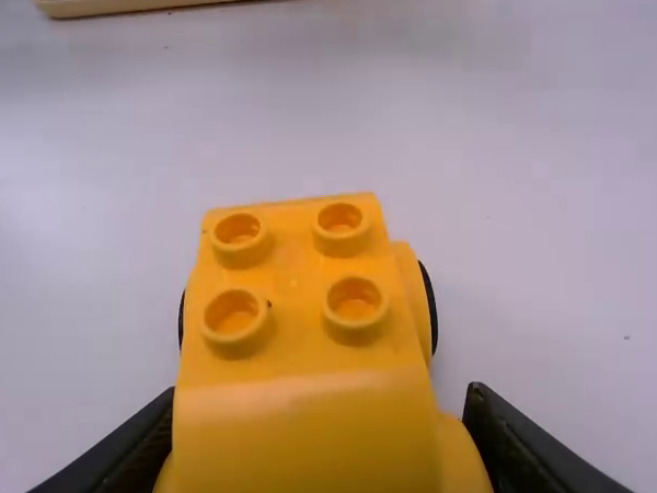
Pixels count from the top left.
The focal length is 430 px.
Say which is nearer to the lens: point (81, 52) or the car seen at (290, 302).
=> car seen at (290, 302)
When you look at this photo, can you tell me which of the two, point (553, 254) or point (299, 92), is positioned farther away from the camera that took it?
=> point (299, 92)
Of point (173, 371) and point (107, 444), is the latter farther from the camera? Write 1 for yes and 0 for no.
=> 0
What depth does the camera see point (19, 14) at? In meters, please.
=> 0.367
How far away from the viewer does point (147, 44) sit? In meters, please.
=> 0.299
